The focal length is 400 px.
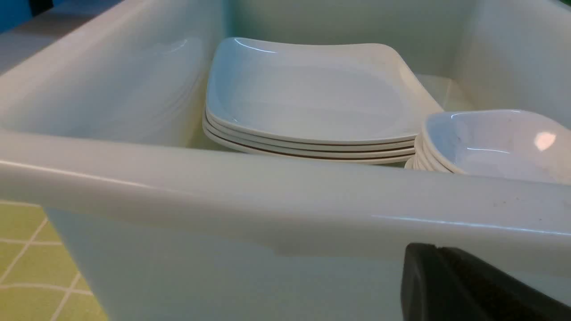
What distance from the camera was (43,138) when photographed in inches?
5.53

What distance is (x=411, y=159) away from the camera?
334mm

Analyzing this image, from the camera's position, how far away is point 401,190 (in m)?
0.131

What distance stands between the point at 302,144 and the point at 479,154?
0.145 meters

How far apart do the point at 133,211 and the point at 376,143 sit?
0.264 metres

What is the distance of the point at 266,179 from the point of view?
5.18 inches

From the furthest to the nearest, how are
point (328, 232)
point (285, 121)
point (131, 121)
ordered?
1. point (285, 121)
2. point (131, 121)
3. point (328, 232)

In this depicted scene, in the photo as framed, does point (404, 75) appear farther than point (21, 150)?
Yes

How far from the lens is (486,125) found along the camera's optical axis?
340 millimetres

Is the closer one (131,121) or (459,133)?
(131,121)

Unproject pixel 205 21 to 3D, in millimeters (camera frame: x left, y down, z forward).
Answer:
(92, -163, 454)

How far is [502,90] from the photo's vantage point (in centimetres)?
44.2

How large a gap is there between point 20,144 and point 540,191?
0.575 ft

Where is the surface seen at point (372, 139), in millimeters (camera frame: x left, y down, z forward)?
(-75, -23, 355)

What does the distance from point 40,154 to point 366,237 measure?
109mm

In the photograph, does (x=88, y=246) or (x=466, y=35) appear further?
(x=466, y=35)

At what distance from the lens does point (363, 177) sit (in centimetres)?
13.6

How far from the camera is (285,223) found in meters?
0.123

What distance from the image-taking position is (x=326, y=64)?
19.94 inches

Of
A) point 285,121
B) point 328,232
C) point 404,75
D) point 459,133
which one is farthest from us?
point 404,75

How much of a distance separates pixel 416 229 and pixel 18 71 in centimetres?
18.8

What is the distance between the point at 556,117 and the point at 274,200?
332mm

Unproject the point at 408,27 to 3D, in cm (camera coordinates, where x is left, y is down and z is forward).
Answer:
(-16.7, -19.0, 55.7)
